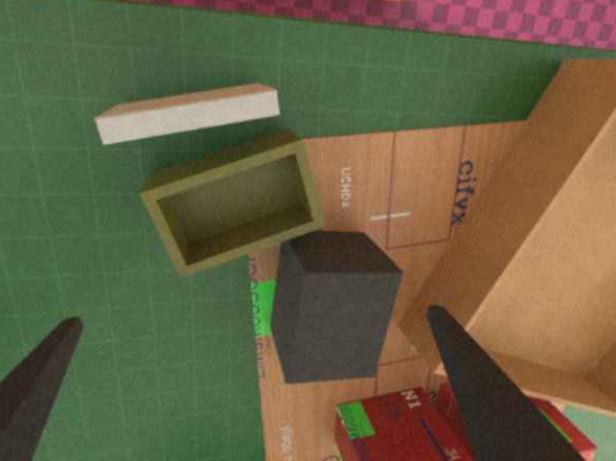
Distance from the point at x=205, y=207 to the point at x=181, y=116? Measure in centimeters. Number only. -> 8.2
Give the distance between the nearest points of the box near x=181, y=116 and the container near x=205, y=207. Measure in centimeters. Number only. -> 2.0
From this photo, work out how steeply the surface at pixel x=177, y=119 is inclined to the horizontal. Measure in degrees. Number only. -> 0
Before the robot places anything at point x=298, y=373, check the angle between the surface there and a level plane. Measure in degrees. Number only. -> 0
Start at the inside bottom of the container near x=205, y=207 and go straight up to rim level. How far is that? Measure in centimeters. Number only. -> 3.0
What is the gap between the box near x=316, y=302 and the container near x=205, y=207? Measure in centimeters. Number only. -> 1.1
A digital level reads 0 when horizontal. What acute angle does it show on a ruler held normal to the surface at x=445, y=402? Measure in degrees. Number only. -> 0
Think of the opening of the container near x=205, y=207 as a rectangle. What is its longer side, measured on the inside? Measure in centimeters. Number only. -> 8.0
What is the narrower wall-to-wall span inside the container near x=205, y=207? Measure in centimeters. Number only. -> 4.4
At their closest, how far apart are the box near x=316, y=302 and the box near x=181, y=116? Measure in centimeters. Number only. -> 8.8
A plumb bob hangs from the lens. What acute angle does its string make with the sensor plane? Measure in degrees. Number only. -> 60
